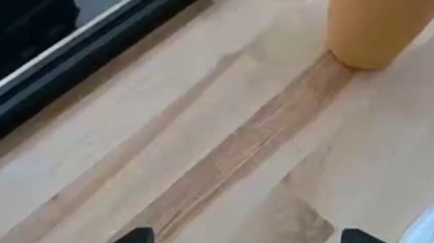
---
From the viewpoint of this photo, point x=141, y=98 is 31.8 cm away.
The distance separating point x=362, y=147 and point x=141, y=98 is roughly 15.5 cm.
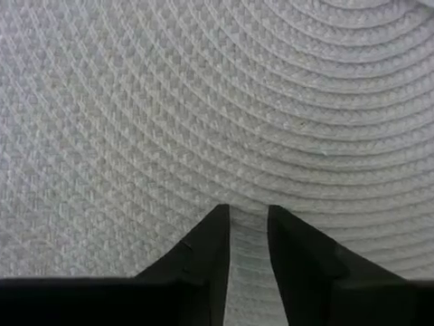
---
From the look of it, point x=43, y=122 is 10.5 cm from the camera.
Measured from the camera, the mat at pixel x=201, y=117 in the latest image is 10.7 cm away.
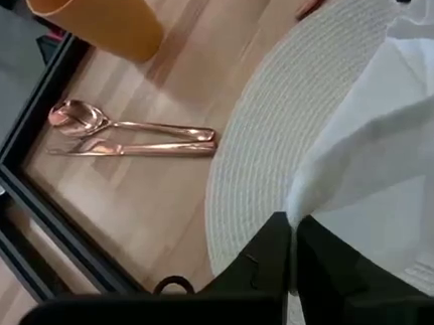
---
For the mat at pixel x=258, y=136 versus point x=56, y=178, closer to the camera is the mat at pixel x=258, y=136.
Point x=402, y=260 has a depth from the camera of 20.2 cm.
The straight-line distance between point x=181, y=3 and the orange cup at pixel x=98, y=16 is 10.5 cm.
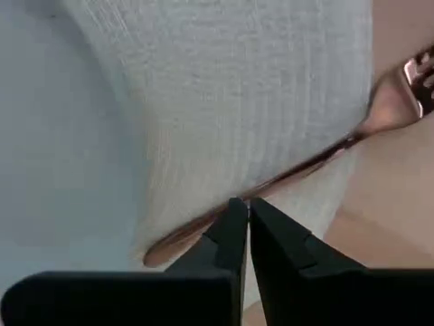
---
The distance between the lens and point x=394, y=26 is 10.2 cm.
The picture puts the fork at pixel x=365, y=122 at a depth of 11.6 cm.
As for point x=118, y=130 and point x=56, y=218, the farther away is point x=56, y=218.
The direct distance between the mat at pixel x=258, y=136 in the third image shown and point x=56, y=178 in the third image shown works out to 25.0 cm.
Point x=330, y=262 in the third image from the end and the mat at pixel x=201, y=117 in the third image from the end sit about 6.6 cm from each other.
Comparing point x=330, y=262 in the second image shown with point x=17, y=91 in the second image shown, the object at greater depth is point x=17, y=91 in the second image shown.
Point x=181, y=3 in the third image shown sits 36.4 cm from the camera.
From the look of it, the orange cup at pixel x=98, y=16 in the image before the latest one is 29.5 cm from the camera.
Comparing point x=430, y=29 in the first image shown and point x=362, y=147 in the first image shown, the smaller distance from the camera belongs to point x=362, y=147 in the first image shown.
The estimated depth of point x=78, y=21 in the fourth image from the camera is 12.8 cm.
